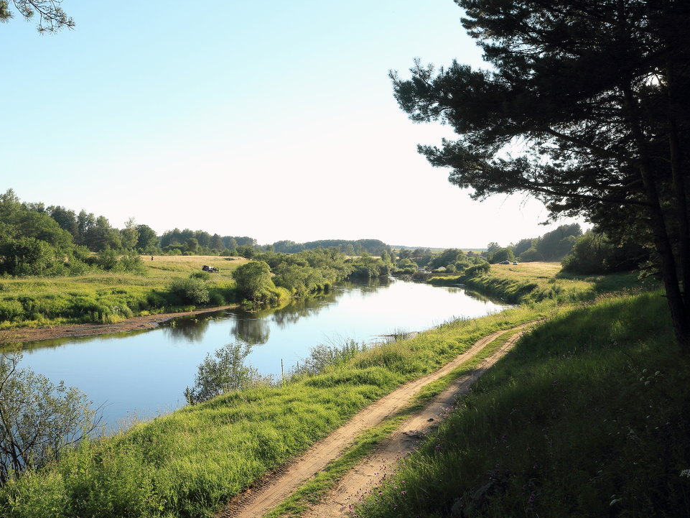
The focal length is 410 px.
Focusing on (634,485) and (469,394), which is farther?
(469,394)

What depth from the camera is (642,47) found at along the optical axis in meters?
5.62

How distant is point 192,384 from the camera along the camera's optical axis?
2001 cm

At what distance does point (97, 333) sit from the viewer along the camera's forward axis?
33131 mm

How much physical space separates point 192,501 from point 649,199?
8.97m

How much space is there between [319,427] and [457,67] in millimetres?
7690

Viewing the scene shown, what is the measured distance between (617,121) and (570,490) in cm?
631

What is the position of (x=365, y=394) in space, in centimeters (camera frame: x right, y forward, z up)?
(58, 1087, -362)

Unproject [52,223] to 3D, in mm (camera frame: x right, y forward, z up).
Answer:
(-55641, 83838, 6660)

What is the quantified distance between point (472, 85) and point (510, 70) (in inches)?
27.3

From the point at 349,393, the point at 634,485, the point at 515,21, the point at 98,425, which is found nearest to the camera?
the point at 634,485

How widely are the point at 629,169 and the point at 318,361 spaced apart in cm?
1244

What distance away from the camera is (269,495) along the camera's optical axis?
679cm

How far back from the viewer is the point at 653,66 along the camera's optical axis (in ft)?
18.7

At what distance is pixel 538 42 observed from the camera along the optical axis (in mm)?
6837

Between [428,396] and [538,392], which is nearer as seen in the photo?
[538,392]

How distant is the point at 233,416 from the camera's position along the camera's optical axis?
33.5 feet

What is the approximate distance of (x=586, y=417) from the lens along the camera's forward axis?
5.18 m

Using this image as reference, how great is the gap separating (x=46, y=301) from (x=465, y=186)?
40.1 metres

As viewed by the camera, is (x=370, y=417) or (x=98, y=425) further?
(x=98, y=425)

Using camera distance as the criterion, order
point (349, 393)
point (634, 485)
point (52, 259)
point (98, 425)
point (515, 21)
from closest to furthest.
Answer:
point (634, 485) < point (515, 21) < point (349, 393) < point (98, 425) < point (52, 259)

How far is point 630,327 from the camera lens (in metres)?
10.4

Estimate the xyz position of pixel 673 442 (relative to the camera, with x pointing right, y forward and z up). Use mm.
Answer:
(3087, 3590, -1732)
